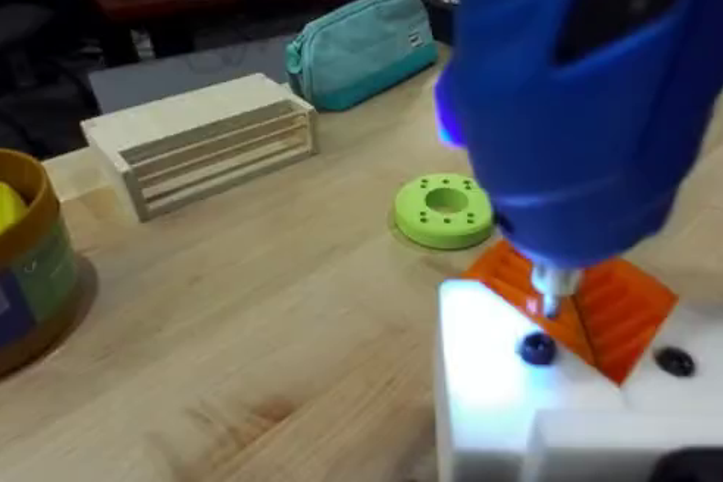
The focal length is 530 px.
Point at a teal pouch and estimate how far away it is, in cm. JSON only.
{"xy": [362, 43], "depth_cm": 63.9}
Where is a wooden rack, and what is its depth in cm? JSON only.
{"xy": [199, 138], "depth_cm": 49.1}
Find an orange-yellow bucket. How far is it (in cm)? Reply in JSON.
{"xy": [9, 284], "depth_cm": 30.6}
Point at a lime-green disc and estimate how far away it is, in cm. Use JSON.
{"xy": [444, 210], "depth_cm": 47.7}
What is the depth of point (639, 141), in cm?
8.6
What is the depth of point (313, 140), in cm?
54.5
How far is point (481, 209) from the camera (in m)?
0.451
